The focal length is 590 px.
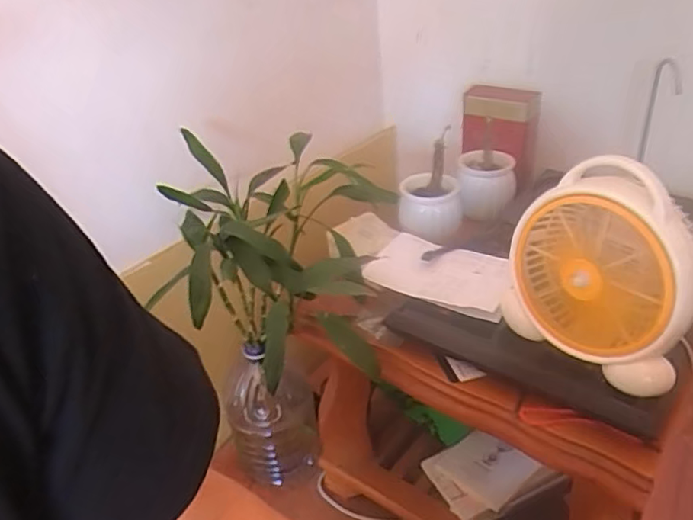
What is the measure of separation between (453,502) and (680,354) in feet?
1.62

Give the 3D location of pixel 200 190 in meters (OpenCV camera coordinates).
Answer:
(-0.229, -0.108, 0.933)

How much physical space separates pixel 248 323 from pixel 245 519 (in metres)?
0.69

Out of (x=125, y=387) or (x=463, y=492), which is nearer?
(x=125, y=387)

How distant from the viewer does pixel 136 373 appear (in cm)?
27.4

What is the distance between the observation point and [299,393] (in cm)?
117.3

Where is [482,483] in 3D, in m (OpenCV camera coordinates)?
(0.234, 0.383, 1.001)

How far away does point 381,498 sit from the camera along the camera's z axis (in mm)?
1074

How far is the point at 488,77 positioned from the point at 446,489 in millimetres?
867

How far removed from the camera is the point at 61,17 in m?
0.89

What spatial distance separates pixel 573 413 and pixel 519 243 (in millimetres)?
217

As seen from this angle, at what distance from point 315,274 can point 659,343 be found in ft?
1.37

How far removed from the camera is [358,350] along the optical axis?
30.21 inches

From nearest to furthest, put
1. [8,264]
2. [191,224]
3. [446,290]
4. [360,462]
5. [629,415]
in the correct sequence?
[8,264], [629,415], [446,290], [191,224], [360,462]

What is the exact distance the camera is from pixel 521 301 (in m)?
0.77

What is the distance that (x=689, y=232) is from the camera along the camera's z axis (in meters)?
0.60

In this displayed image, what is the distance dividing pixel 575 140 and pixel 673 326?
0.76 meters

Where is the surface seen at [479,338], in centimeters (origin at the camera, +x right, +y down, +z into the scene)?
(18.1, 10.6, 78.9)

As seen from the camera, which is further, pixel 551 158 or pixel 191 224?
pixel 551 158

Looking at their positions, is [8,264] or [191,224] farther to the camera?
[191,224]

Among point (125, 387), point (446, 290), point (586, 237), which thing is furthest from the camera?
point (446, 290)

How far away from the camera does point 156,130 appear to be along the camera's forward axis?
0.96m

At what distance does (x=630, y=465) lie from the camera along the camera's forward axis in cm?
64.5
